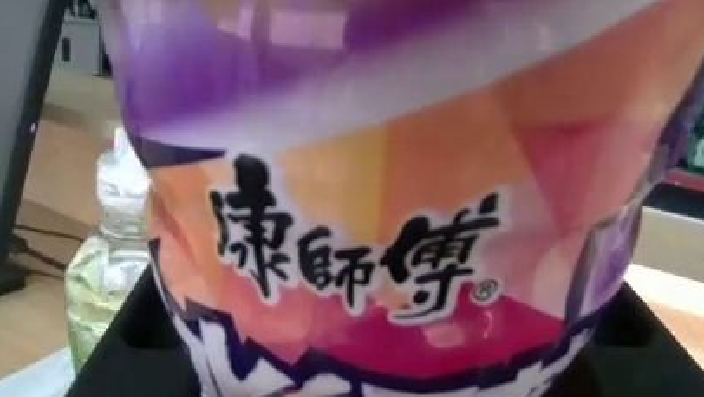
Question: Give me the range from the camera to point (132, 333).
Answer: 8.4 centimeters

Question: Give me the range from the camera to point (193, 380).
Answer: 7.6 centimeters

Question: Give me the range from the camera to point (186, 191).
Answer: 5.8 centimeters

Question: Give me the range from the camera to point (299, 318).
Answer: 6.1 centimeters

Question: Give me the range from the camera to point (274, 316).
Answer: 6.2 centimeters

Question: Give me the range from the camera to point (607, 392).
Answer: 7.6 centimeters

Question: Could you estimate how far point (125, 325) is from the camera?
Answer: 8.4 centimeters

